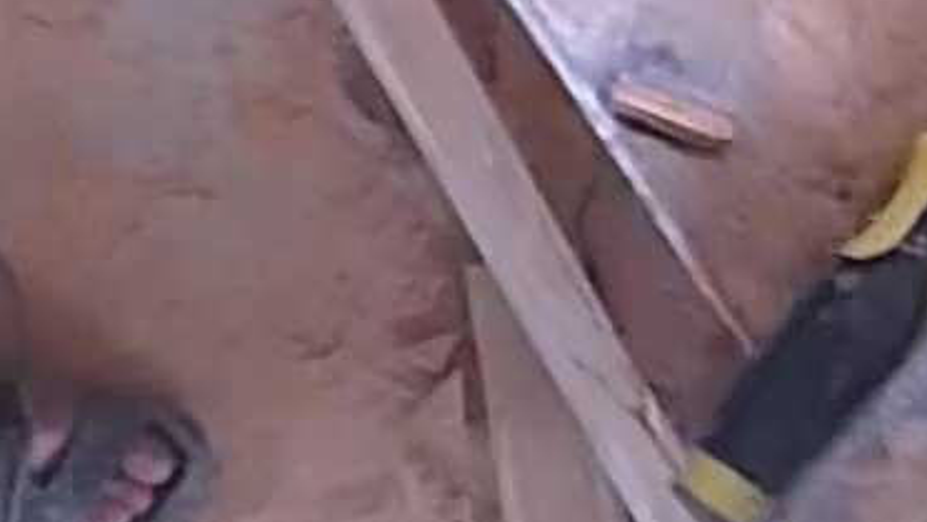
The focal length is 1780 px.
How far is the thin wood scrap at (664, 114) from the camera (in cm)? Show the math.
Endpoints: (610, 93), (735, 141)
Physical size ≈ 3.8 cm
Apparent size = √((735 - 610)² + (141 - 93)²) = 134 px
Distance = focal length × physical size / apparent size = 1780 × 3.8 / 134 = 50.5 cm
